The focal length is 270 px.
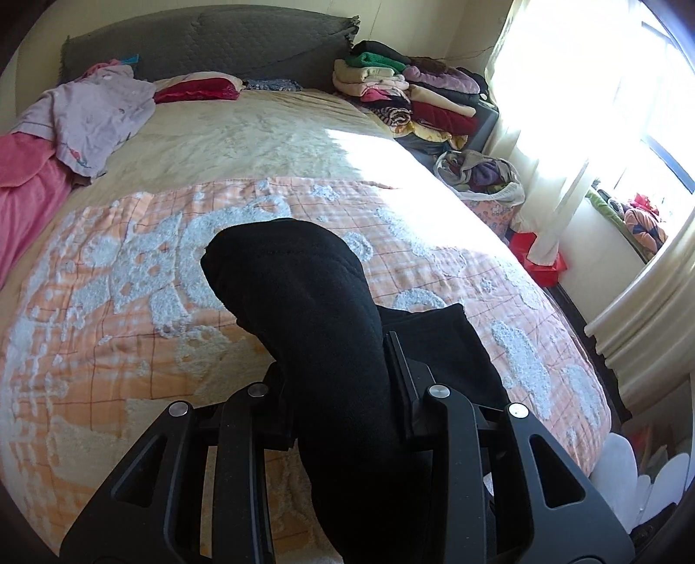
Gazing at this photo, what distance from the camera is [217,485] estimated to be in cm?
4.1

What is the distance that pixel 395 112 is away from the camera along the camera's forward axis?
4.253 ft

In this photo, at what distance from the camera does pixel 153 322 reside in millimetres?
245

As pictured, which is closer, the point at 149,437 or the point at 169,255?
the point at 149,437

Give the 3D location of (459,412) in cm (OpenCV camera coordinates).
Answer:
(3.3, 4.0, 6.7)

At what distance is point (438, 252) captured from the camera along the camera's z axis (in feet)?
1.554

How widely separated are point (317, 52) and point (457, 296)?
1.832 meters

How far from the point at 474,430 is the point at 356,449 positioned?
3.5 cm

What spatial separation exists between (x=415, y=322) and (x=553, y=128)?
5.390 ft

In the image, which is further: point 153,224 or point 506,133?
point 506,133

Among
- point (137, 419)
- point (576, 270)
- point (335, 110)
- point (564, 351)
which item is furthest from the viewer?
point (576, 270)

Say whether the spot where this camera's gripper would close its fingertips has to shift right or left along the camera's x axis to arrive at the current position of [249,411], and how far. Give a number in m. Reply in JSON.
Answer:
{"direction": "left", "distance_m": 0.029}

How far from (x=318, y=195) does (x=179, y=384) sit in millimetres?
415

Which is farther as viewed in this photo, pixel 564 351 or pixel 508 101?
pixel 508 101

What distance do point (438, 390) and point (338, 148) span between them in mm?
777

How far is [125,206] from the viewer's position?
33.3 centimetres

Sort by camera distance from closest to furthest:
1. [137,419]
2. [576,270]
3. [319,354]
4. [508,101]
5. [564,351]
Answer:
[319,354] → [137,419] → [564,351] → [576,270] → [508,101]

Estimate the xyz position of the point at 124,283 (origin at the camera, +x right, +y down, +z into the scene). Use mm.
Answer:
(-295, 9, 264)

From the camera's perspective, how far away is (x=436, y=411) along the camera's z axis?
2.85 inches

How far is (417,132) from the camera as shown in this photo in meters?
1.402

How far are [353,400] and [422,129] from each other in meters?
1.690

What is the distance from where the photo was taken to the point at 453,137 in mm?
1502

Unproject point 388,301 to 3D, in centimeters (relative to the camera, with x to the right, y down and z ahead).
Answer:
(5.7, 3.4, 36.1)

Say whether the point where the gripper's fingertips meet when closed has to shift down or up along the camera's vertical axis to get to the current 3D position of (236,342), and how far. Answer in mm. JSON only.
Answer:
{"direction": "down", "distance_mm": 36}

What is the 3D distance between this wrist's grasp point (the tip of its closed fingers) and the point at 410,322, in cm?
21.1

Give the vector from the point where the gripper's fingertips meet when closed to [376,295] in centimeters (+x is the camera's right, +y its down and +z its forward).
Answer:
(4.1, -0.9, 23.2)

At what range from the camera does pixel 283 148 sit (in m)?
0.646
